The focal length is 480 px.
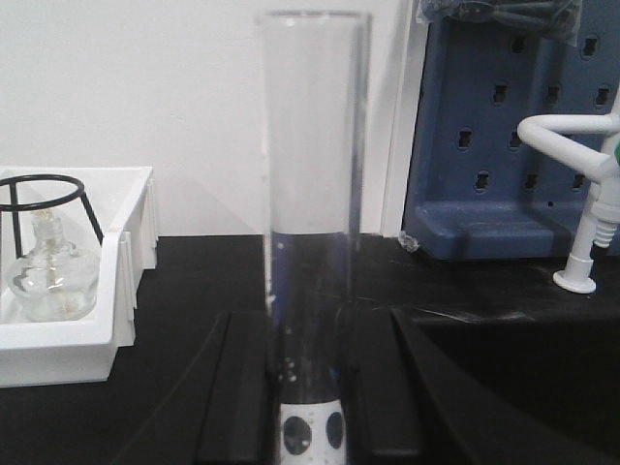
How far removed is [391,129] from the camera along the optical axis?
612 millimetres

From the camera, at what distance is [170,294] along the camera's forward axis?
50.2cm

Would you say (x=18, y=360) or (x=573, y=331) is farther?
(x=573, y=331)

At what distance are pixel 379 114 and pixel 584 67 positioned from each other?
0.235m

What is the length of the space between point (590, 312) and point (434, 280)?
158 millimetres

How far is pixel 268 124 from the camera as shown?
84 mm

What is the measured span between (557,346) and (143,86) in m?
0.529

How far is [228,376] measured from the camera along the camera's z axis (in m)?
0.087

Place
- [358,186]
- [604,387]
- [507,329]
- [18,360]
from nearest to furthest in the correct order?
1. [358,186]
2. [18,360]
3. [507,329]
4. [604,387]

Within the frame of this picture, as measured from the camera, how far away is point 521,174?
2.012 ft

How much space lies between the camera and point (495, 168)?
616mm

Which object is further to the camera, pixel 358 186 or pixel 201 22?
pixel 201 22

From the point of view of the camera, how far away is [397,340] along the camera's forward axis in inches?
3.91

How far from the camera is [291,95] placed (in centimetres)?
8.1

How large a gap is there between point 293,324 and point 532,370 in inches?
19.32

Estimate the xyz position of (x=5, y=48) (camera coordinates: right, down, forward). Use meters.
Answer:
(-0.329, -0.188, 0.520)

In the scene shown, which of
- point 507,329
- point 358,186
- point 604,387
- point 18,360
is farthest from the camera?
point 604,387

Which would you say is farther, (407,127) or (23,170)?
(407,127)

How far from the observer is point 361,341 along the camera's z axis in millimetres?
97

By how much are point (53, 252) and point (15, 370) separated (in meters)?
0.105

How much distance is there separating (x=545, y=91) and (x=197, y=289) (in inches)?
17.94

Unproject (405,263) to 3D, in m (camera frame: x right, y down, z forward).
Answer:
(0.115, 0.051, 0.583)

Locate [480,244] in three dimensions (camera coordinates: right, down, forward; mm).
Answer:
(195, 26, 558)
